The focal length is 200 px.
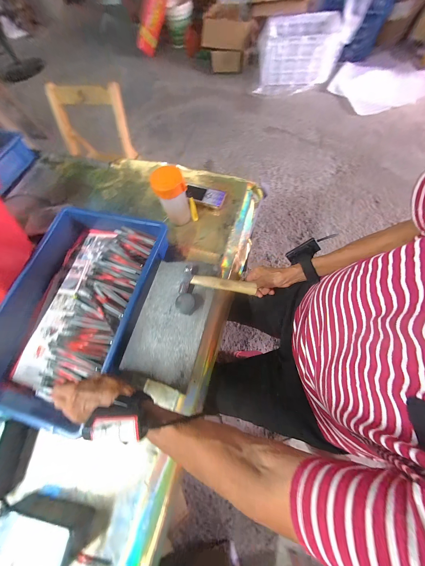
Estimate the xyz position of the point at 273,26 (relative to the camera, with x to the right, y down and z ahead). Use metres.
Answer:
(0.453, -1.911, 1.463)

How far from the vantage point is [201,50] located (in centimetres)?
159.1

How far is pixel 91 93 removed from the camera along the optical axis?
835mm

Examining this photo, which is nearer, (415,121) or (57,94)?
(57,94)

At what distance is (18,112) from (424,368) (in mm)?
2326

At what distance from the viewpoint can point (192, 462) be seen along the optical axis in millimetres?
223

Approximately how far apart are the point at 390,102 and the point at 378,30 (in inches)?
25.34

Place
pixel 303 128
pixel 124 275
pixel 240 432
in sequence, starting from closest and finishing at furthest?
pixel 240 432, pixel 124 275, pixel 303 128

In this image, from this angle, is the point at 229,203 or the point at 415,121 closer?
the point at 229,203

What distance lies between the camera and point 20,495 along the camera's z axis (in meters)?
0.347

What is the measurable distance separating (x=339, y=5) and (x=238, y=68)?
730mm

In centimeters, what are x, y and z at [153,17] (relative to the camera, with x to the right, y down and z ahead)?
(-50.9, -228.5, 168.4)

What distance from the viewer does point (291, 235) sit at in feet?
3.616

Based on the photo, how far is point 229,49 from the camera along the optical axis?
1.573 meters

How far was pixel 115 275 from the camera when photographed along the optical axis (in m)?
0.422

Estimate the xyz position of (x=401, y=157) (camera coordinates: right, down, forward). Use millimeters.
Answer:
(1152, -764, 1196)

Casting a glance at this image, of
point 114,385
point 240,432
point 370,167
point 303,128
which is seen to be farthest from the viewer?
point 303,128

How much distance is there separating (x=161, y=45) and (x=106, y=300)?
108.64 inches

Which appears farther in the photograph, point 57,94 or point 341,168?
point 341,168

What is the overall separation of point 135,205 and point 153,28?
2350 mm

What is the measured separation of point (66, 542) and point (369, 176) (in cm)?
178.7

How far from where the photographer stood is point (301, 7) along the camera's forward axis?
4.588ft

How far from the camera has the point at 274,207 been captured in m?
1.177
